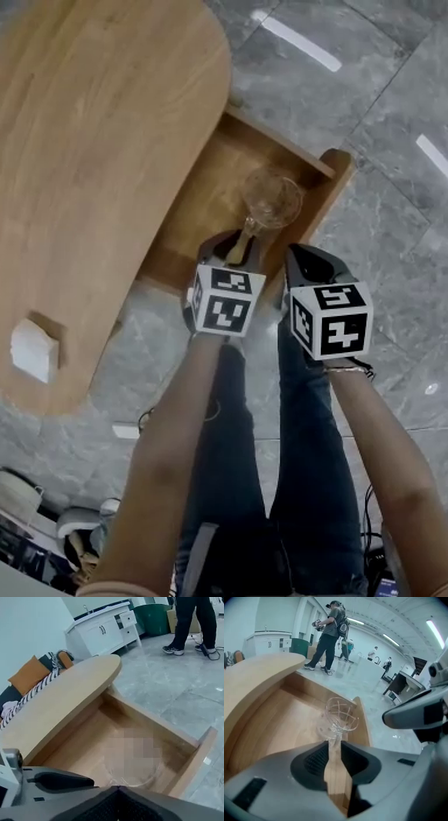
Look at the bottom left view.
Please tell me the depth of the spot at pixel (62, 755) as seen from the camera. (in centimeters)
31 cm from the camera.

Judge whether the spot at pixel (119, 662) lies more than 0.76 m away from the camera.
no

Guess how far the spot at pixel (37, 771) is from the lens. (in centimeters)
About 13 cm.

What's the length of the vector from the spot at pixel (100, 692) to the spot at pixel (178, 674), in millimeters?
approx 954 mm

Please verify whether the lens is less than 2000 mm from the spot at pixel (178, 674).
yes

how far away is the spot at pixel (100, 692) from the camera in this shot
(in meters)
Somewhere near 0.27 m.

